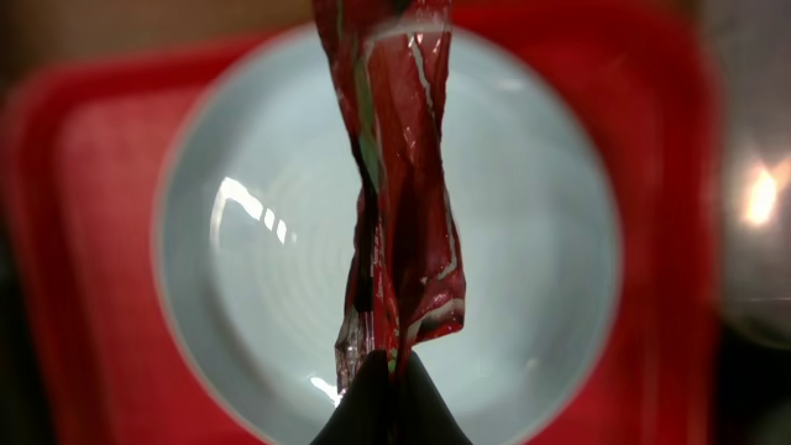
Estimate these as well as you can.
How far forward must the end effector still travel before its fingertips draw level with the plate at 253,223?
The axial distance from the jaws to the plate at 253,223 is 7.8 centimeters.
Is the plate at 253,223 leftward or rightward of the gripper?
From the hand's current position, the plate at 253,223 is to the left.
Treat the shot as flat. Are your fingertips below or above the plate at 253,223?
In the shot, the fingertips are below the plate at 253,223.
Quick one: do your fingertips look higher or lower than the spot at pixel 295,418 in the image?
In the image, the fingertips appear higher than the spot at pixel 295,418.
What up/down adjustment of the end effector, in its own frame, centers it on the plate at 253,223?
To bring the jaws onto the plate at 253,223 vertically in the wrist view, the gripper should travel 0.2 centimeters up.
